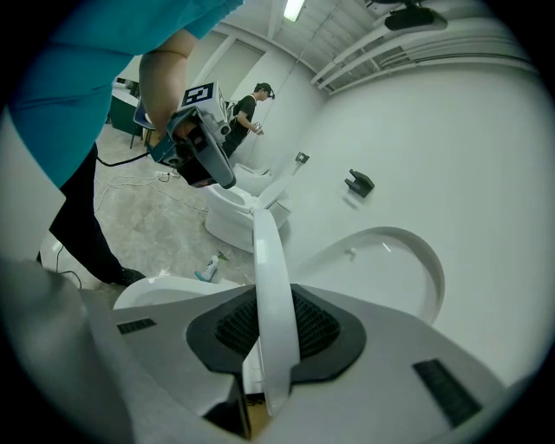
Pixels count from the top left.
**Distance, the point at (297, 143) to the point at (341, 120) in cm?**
119.2

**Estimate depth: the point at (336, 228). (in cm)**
79.1

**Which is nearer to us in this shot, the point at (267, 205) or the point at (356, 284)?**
point at (356, 284)

